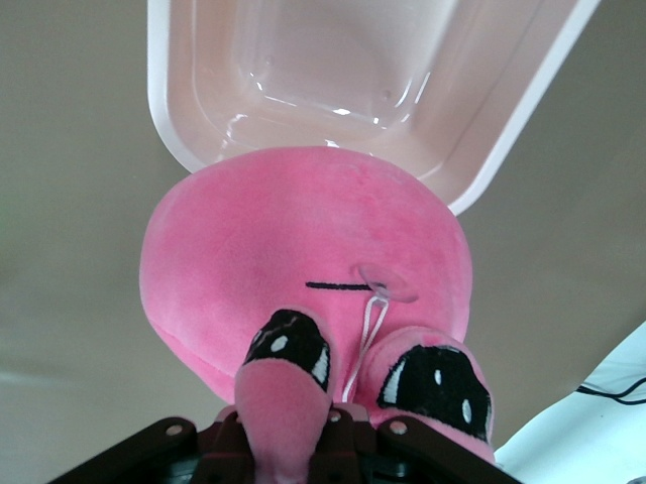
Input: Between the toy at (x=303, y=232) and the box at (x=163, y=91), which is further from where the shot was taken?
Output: the box
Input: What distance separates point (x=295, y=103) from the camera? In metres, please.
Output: 0.374 metres
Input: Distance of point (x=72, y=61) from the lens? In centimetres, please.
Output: 35.4 centimetres
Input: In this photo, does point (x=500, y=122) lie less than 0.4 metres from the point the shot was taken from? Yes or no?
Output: yes
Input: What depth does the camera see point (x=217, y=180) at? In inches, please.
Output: 7.5 inches
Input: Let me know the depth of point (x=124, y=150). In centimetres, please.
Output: 40.6 centimetres
